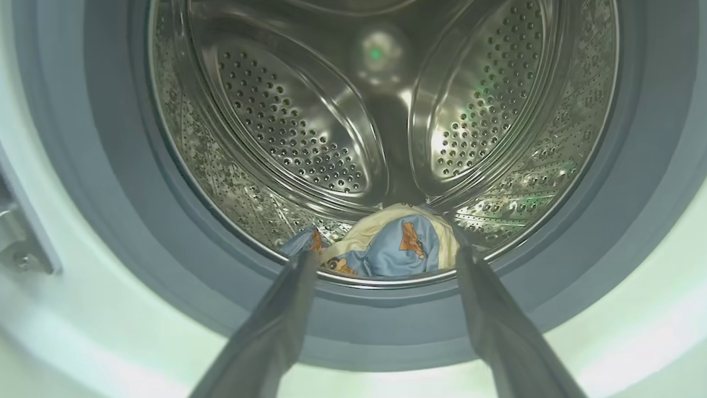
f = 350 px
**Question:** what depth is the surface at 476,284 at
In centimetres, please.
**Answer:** It's about 8.5cm away.

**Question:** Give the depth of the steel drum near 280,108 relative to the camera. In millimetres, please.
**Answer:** Close to 518mm.

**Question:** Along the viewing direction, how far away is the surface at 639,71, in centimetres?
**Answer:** The surface at 639,71 sits about 17.8cm away.

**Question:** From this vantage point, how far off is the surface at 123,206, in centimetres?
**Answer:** It's 18.6cm away.

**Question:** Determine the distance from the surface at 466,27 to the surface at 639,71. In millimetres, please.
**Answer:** roughly 318mm

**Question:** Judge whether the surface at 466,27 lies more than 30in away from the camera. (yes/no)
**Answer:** No

